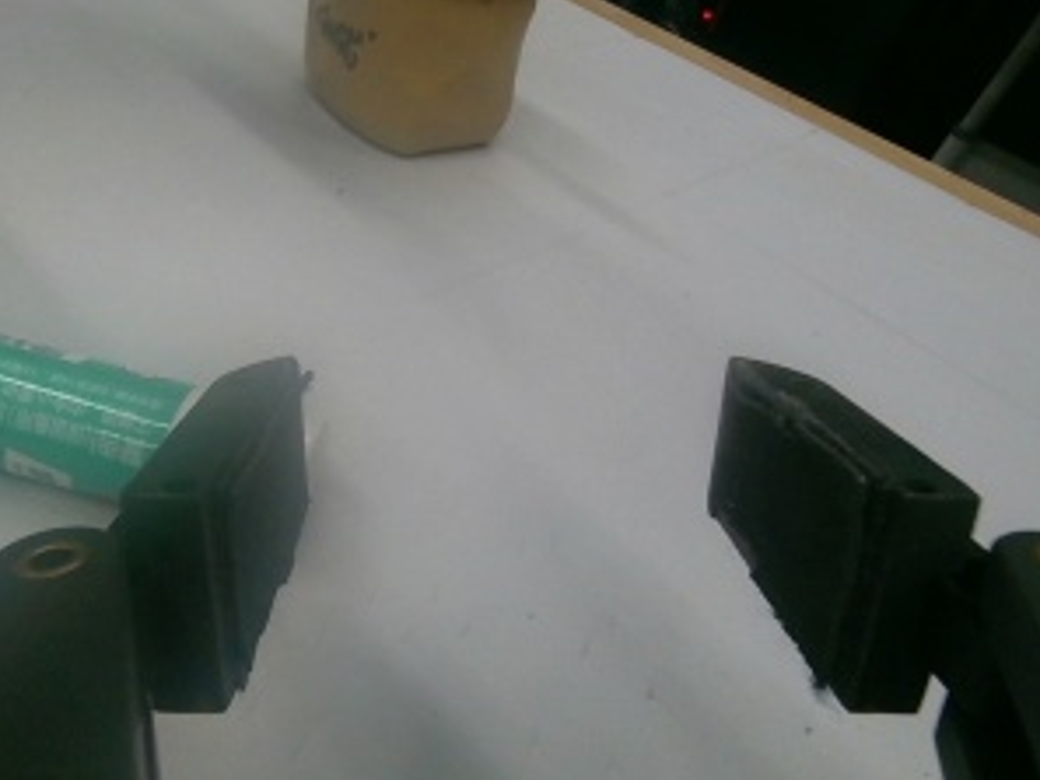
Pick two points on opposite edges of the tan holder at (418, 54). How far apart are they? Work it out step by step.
Real span ~ 7.8 cm
Edge pixels: (306, 64), (516, 64)
Span in pixels = 516 - 306 = 210 px
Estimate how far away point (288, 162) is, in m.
0.258
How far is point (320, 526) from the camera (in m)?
0.157
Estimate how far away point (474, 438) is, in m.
0.183
